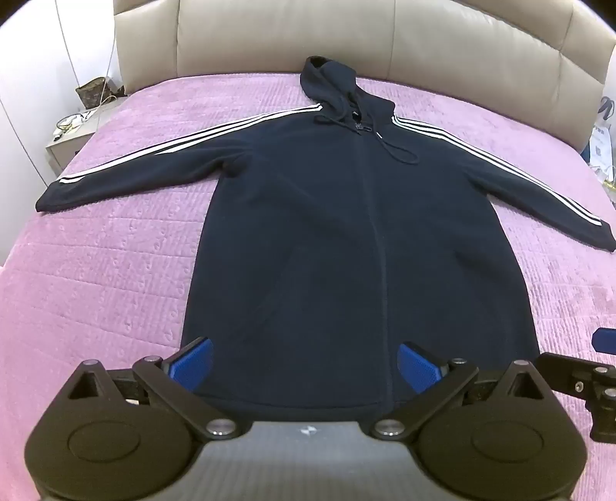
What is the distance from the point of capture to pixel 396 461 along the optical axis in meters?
0.050

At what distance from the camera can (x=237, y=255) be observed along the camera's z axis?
1.415ft

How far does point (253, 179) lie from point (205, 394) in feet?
1.237

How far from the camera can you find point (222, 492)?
1.61 inches

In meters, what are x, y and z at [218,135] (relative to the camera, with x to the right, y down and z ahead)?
(-0.220, -0.319, 0.601)

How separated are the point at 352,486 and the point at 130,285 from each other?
472 millimetres

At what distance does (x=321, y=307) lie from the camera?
15.37 inches

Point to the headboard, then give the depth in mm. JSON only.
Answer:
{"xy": [289, 34], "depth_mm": 673}

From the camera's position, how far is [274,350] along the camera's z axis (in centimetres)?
36.0

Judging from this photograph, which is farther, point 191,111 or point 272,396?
point 191,111

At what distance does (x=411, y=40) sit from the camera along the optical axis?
0.627 m

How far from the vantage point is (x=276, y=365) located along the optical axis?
35.0 centimetres

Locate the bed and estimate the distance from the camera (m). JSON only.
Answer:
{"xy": [115, 269], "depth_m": 0.420}

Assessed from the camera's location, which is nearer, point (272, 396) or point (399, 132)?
point (272, 396)

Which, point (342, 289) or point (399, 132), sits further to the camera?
point (399, 132)

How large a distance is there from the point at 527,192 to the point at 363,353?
536 mm

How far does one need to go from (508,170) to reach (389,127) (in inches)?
12.20

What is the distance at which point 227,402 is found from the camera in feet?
1.073

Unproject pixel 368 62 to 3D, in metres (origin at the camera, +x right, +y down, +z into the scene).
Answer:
(0.175, -0.660, 0.729)

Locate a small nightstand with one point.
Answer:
(65, 142)
